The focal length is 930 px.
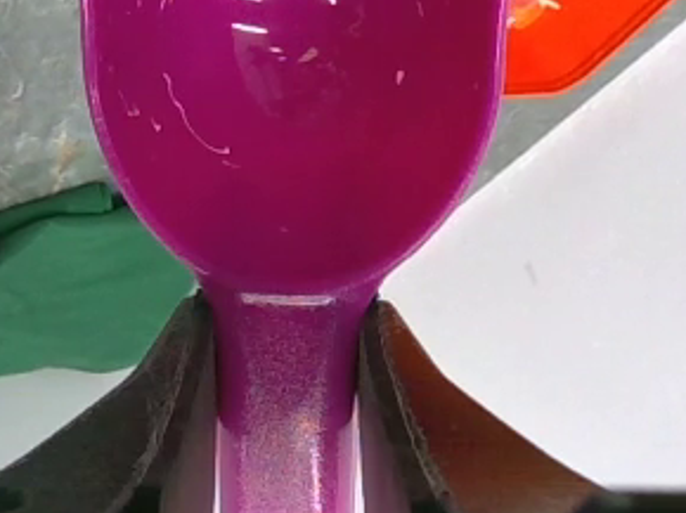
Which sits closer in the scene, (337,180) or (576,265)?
(337,180)

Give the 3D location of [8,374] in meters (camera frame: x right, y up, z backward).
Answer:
(-0.238, -0.084, -0.655)

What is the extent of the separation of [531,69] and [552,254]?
0.933ft

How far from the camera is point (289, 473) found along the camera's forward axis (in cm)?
14.3

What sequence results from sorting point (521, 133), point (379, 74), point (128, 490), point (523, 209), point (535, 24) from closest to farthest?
1. point (128, 490)
2. point (379, 74)
3. point (535, 24)
4. point (521, 133)
5. point (523, 209)

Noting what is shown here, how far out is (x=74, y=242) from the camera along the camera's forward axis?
510mm

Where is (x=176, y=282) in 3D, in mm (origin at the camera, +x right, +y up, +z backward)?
(-112, -17, -620)

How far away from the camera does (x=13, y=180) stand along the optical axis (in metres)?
0.466

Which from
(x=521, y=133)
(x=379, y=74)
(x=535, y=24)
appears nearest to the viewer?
(x=379, y=74)

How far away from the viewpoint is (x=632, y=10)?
502 mm

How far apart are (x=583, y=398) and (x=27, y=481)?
74.0cm

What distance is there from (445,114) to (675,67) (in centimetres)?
63.3

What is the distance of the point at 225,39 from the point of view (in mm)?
121

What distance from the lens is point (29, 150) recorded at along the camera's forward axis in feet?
1.473

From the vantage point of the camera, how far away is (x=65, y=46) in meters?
0.391

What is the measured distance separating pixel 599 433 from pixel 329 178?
27.37 inches

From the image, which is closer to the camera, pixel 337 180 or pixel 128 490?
pixel 128 490

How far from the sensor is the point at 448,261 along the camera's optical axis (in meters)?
0.854

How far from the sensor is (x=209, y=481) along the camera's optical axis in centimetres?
11.6

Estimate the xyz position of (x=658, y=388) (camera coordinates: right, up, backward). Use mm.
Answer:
(244, -101, -734)

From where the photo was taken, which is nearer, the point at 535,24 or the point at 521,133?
the point at 535,24

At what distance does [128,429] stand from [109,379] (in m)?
0.675
